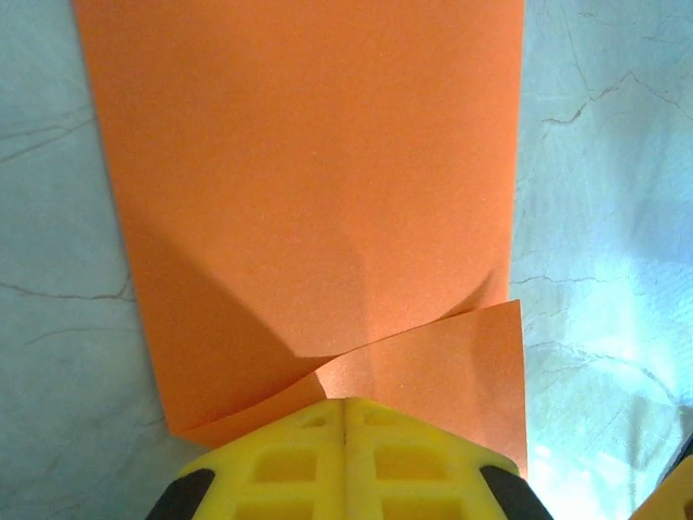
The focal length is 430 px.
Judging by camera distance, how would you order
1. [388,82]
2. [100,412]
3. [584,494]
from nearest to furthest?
1. [100,412]
2. [388,82]
3. [584,494]

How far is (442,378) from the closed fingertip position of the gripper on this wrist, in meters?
0.032

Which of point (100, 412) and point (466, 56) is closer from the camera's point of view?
point (100, 412)

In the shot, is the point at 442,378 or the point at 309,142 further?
the point at 442,378

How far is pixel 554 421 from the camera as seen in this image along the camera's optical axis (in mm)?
165

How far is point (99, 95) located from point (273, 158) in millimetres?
28

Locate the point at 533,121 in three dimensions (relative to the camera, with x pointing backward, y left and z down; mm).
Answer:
(-127, -58, -42)

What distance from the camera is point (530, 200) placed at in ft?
0.433

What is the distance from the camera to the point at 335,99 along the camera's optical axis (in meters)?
0.084

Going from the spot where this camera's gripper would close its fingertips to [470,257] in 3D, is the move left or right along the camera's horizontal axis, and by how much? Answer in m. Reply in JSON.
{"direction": "right", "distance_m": 0.034}

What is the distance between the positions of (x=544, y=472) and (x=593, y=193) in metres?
0.110

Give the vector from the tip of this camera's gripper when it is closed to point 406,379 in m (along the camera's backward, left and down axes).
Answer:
(-0.011, -0.015, -0.006)

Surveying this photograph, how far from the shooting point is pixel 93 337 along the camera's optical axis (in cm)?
6.3

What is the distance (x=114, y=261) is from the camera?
0.064m

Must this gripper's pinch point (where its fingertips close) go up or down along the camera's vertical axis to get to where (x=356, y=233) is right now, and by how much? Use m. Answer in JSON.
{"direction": "up", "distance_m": 0.041}

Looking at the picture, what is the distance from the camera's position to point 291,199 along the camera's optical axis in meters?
0.080

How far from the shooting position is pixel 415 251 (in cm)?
10.1

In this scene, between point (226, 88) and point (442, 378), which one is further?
point (442, 378)

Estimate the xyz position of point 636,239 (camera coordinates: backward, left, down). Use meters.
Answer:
(-0.191, -0.134, -0.010)

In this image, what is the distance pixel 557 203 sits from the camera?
14.3 cm

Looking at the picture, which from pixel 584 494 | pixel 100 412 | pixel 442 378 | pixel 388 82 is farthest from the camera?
pixel 584 494

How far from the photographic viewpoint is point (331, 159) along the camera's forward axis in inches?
3.33

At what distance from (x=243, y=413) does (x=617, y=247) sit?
0.569ft

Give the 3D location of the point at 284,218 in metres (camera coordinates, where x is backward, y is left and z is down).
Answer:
(-0.079, 0.010, -0.008)

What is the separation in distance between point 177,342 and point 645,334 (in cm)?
23.6

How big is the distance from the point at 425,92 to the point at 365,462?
79mm
